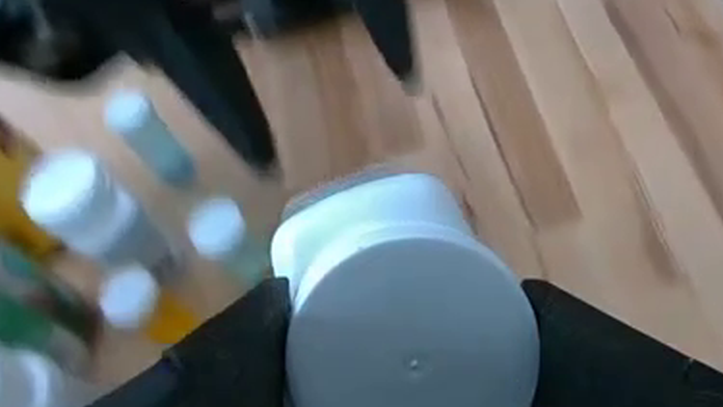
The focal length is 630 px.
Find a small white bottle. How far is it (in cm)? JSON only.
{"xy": [130, 116], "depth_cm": 33.5}
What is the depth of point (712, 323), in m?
0.409
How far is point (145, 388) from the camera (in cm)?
6.6
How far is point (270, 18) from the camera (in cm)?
62.7
